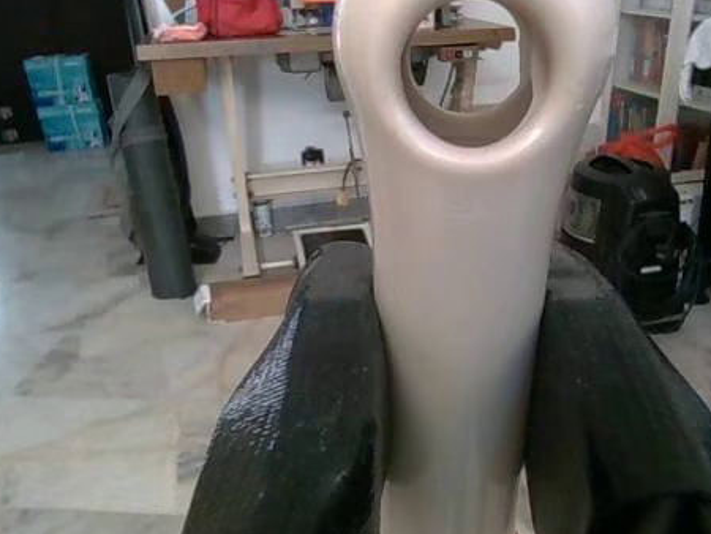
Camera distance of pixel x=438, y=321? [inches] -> It's roughly 2.8 inches from the lens.
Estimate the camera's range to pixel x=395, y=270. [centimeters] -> 7.0 centimeters or so.
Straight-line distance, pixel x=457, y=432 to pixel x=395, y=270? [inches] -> approx 0.9 inches
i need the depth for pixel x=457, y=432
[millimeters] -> 78 millimeters from the camera.
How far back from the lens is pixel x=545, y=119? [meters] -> Pixel x=545, y=119 sits about 0.063 meters away.
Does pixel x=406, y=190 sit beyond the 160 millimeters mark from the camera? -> No
